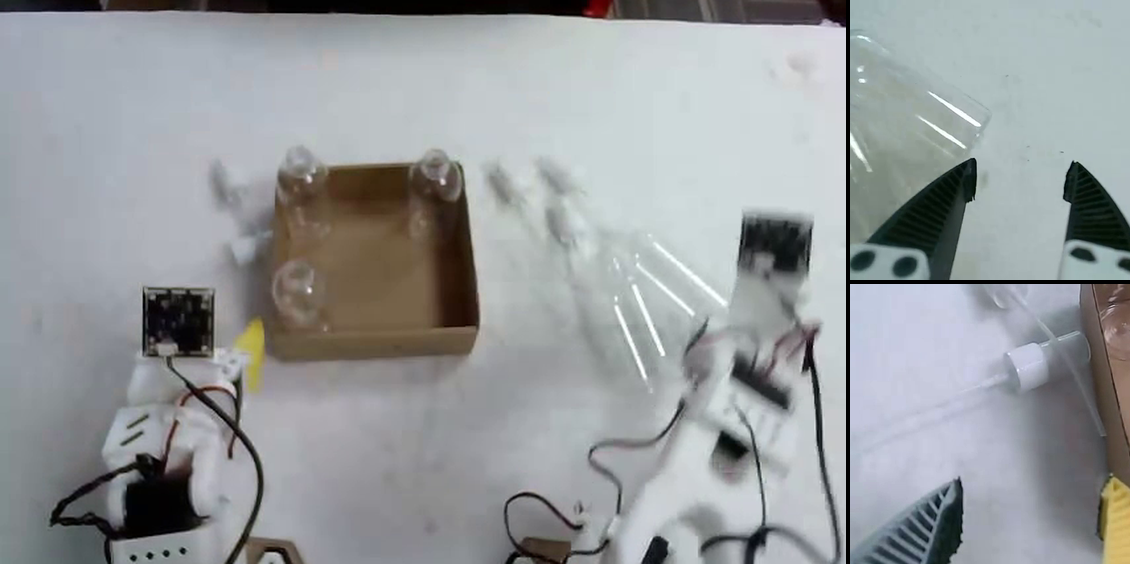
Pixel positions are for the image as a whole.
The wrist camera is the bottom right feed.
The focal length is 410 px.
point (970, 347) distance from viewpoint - 0.193 meters.
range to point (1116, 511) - 0.118 meters.
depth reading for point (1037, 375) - 0.170 meters.
